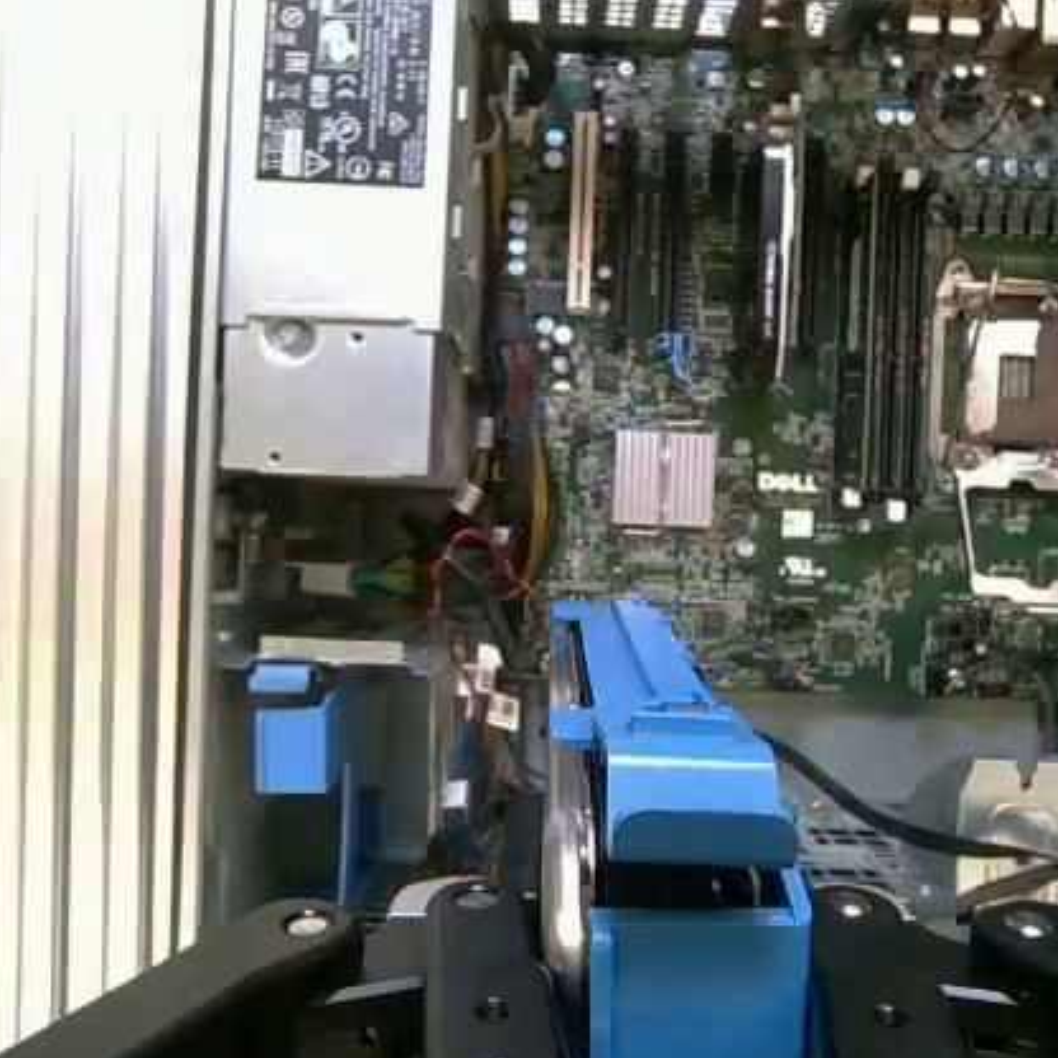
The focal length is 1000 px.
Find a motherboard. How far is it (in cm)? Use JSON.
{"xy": [873, 359], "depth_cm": 43.8}
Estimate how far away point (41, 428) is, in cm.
46.2
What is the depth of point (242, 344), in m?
0.30
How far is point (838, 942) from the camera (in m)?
0.10
